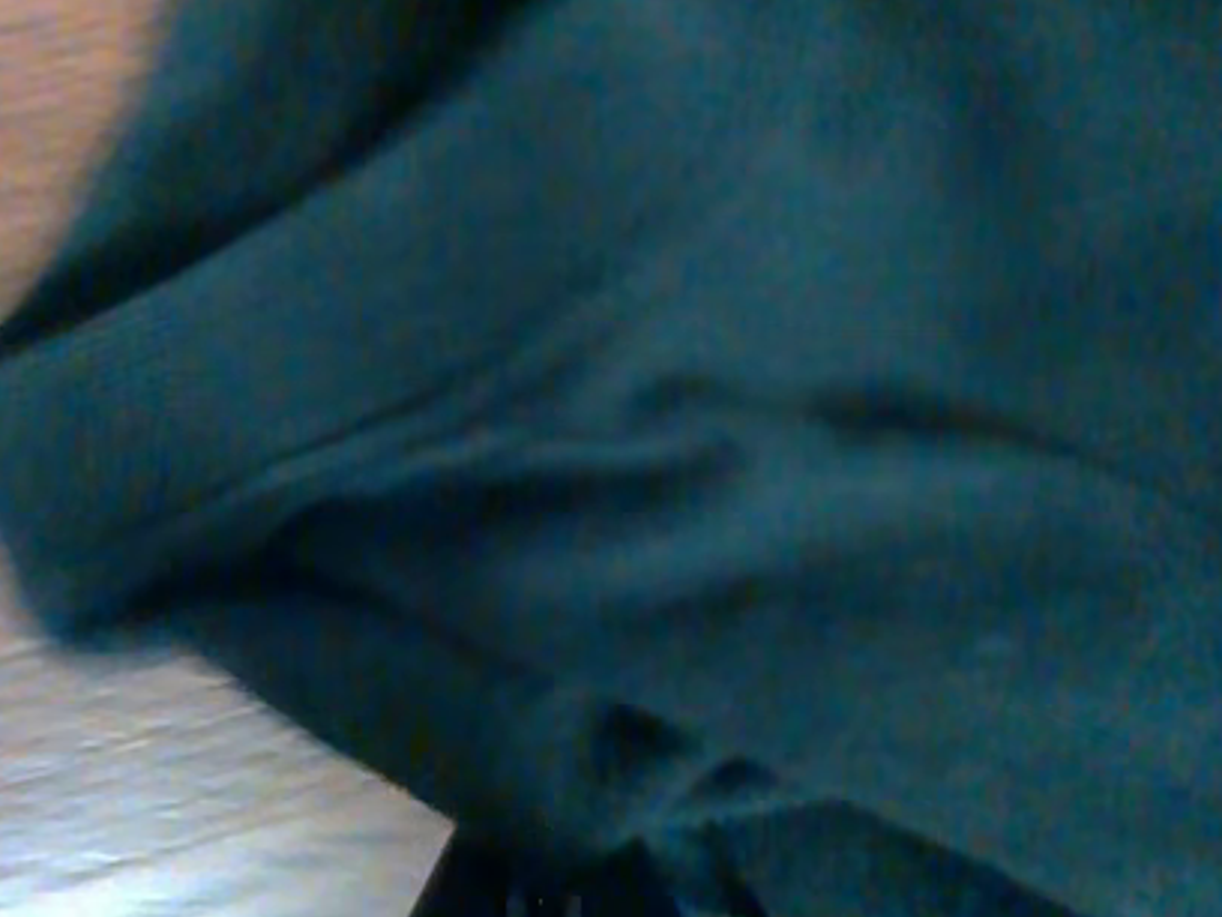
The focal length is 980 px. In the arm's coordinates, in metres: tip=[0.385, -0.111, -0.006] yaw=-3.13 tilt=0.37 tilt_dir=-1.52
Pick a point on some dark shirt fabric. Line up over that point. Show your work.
Dark shirt fabric: at (744, 367)
Going straight down, the gripper lands at: (547, 816)
Gap right in the image ≈ 0.019 m
Gap up in the image ≈ 0.045 m
Image right, in the arm's axes = (cos(yaw), sin(yaw)) = (cos(-3.13), sin(-3.13)) = (-1.000, -0.012)
Image up, in the arm's axes = (-sin(yaw), cos(yaw)) = (0.012, -1.000)
Move = gap right × image right + gap up × image up = 0.019 × (-1.000, -0.012) + 0.045 × (0.012, -1.000) = (-0.018, -0.045) m
Target = tip + move = (0.385, -0.111) + (-0.018, -0.045) = (0.367, -0.156) m
Distance to move = √((-0.018)² + (-0.045)²) = 0.048 m
Already lined up (within 0.02 m)? 0.048 ≥ 0.02, so no
